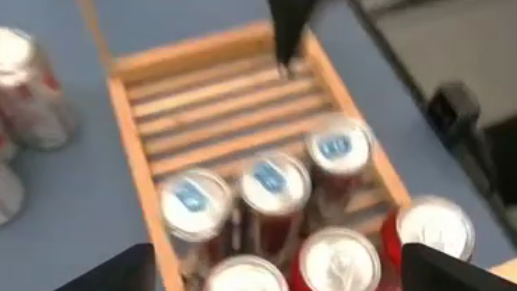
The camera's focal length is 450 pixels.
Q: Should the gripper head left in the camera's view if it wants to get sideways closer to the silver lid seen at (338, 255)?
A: no
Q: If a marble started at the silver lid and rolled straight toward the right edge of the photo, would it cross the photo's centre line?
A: no
